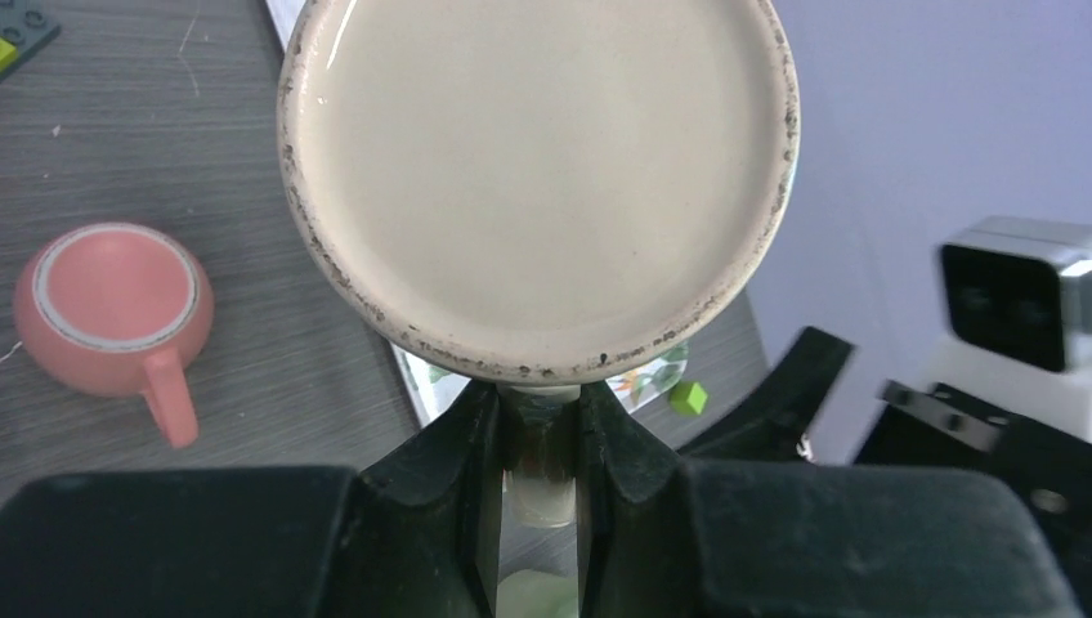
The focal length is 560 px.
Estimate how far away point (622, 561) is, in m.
0.064
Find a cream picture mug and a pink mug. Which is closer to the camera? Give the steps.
Cream picture mug: pixel (540, 147), depth ≈ 7.7 cm
Pink mug: pixel (111, 289), depth ≈ 23.4 cm
Compare the depths: 7.7 < 23.4
Closer to the camera: cream picture mug
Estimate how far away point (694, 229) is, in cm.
7.7
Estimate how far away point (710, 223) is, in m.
0.077
